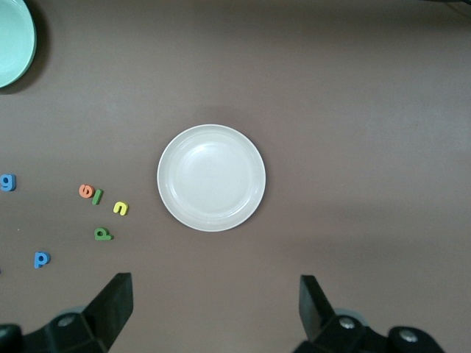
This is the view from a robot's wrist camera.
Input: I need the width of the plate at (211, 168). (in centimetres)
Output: Looks like 19.8 centimetres.
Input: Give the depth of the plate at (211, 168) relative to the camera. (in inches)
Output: The depth is 21.3 inches.
